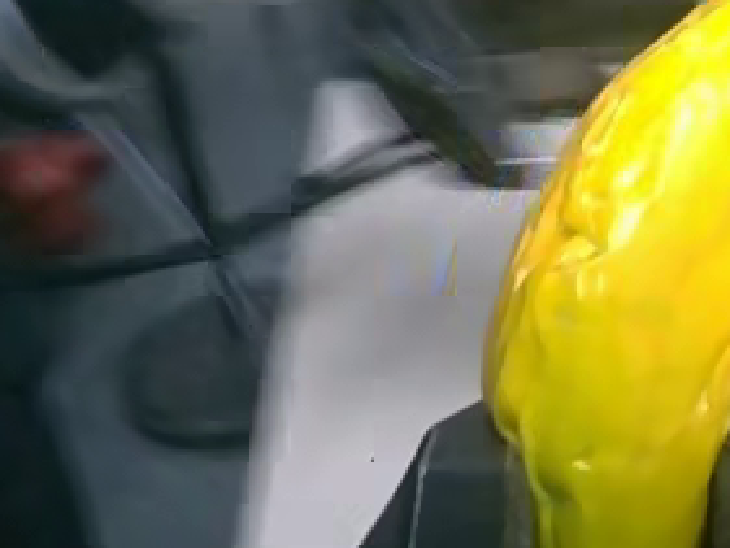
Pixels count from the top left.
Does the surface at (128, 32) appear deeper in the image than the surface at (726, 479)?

Yep.

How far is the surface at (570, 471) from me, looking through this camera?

Around 0.073 m.

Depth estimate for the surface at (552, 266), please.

0.076 m.

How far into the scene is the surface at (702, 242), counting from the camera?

Estimated at 0.072 m.

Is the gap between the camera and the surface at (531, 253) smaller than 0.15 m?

Yep.

